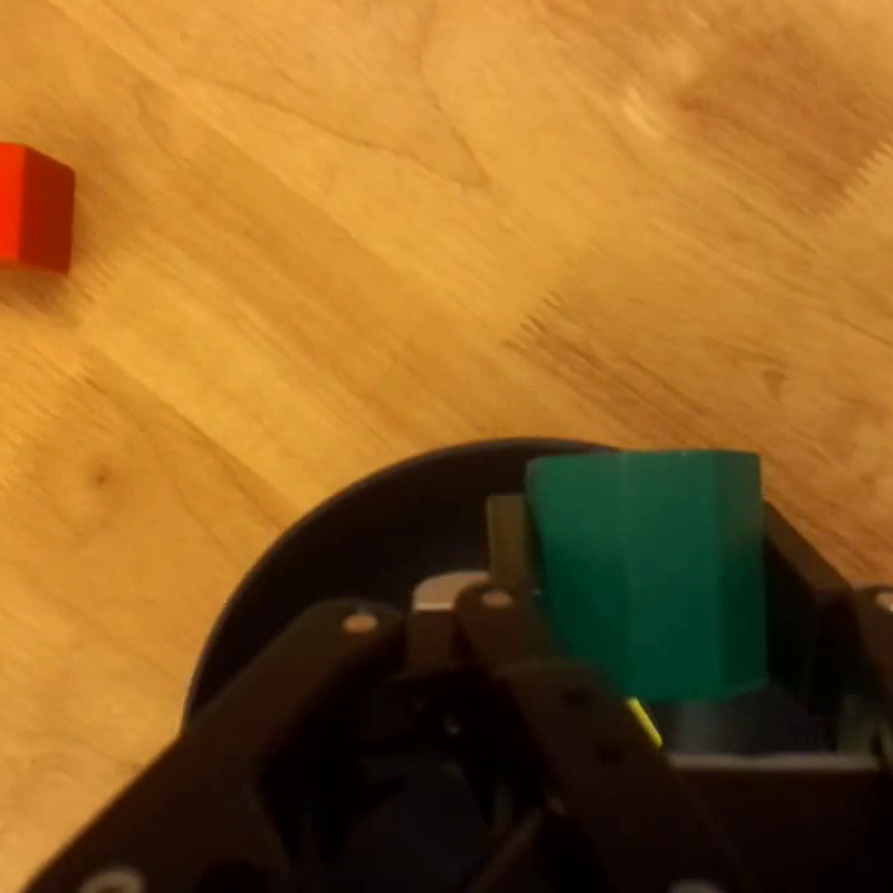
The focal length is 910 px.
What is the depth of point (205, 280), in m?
0.28
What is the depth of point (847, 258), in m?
0.27
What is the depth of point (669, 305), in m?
0.27
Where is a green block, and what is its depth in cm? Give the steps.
Position in the image: (659, 583)
Opposite edges: (642, 452), (656, 702)
Size in the image = √((656 − 642)² + (702 − 452)²) = 250 px
True size ≈ 3.8 cm
Depth = focal length × true size / size in the image = 910 × 3.8 / 250 = 13.8 cm
